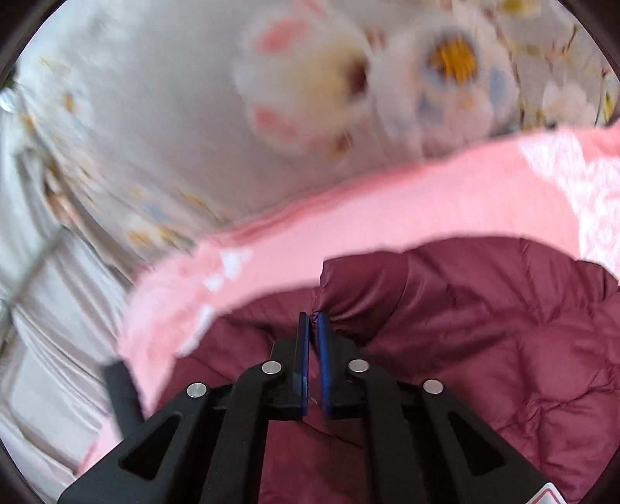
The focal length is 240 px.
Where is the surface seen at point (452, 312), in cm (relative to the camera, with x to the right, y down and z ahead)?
(10.0, 3.7, 14.8)

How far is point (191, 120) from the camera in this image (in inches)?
9.88

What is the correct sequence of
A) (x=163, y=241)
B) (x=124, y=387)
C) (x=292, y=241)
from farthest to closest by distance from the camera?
(x=163, y=241)
(x=292, y=241)
(x=124, y=387)

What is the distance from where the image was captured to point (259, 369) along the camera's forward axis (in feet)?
0.24

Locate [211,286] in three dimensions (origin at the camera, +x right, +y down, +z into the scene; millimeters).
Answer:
(-198, 51, 446)

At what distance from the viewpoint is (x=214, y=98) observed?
0.727 ft

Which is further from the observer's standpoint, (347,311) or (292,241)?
(292,241)

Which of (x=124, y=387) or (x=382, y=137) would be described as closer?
(x=124, y=387)

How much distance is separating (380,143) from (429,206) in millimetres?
107

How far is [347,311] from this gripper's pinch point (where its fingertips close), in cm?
3.3

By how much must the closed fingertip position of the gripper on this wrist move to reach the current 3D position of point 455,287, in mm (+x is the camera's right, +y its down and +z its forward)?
(102, -17, 19)

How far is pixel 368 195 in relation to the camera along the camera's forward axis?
327mm

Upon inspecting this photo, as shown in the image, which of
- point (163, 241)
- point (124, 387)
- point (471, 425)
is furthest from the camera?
point (163, 241)

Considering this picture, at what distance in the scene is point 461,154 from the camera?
0.877ft

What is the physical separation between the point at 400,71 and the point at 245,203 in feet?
1.06

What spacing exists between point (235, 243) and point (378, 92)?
1.249ft

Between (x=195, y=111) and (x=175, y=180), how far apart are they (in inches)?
6.38

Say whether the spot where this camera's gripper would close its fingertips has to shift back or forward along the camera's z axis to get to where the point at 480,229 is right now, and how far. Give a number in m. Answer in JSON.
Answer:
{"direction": "forward", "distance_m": 0.059}

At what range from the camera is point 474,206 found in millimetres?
207

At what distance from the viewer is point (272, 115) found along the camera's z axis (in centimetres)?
24.3

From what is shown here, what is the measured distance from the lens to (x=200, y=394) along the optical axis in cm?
5.9

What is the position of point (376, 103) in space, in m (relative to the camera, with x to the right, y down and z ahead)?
(0.073, -0.176, 0.220)

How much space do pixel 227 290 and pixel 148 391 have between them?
30.4 centimetres

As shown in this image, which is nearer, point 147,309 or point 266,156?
point 266,156

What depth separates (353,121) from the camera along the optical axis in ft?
0.80

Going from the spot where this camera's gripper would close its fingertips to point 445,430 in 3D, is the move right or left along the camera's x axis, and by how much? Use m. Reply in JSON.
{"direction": "right", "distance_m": 0.034}

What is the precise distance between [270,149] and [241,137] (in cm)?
4.3
